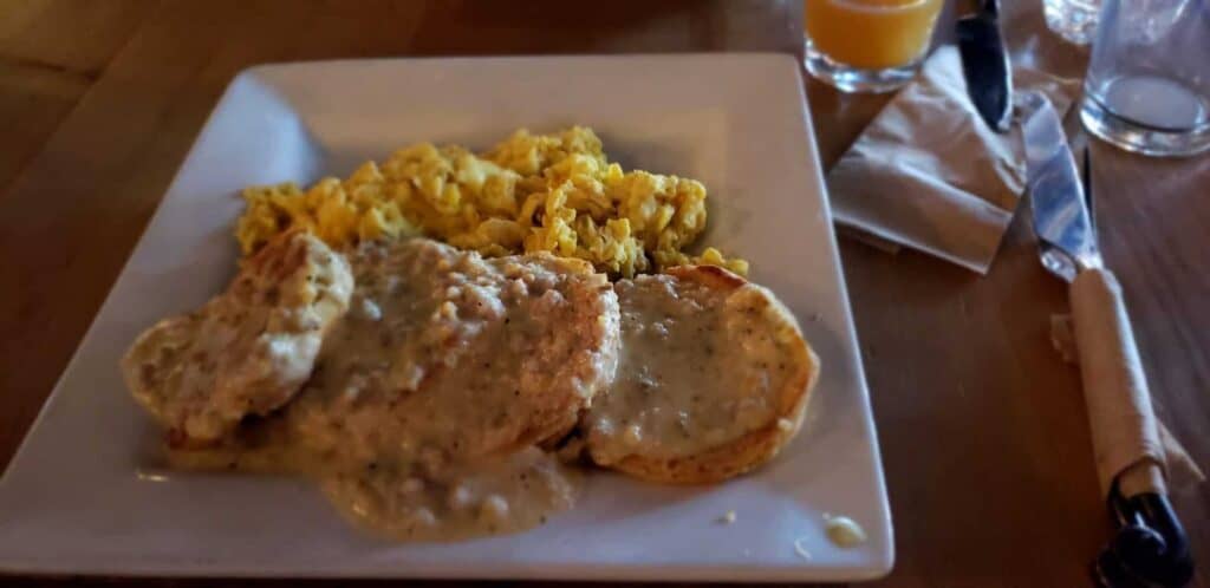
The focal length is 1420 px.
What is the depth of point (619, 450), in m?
0.45
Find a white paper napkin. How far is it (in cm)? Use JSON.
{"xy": [939, 167], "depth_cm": 58.9}
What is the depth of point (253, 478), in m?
0.45
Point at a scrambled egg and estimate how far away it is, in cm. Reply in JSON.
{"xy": [501, 203], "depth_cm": 55.1}
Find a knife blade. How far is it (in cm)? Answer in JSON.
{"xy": [1056, 193], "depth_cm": 56.1}
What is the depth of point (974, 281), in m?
0.54
